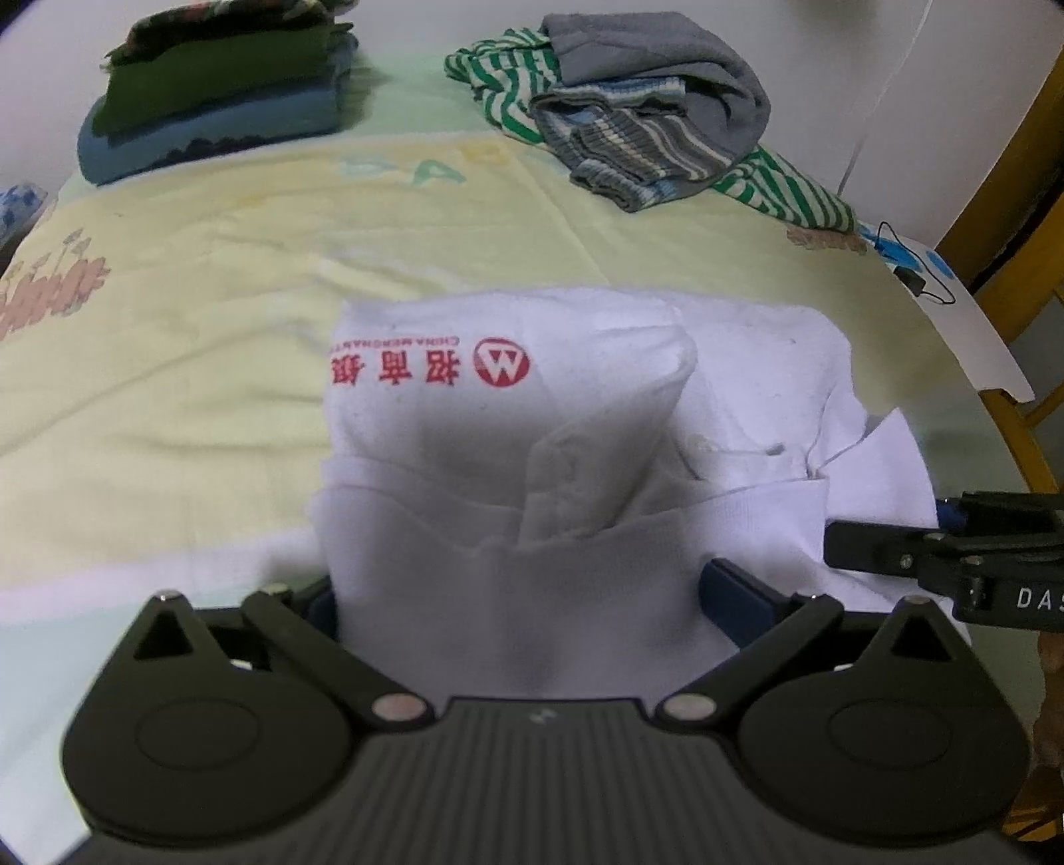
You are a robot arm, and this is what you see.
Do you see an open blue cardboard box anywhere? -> No
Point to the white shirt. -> (599, 373)
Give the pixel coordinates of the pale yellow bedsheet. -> (200, 320)
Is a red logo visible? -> Yes
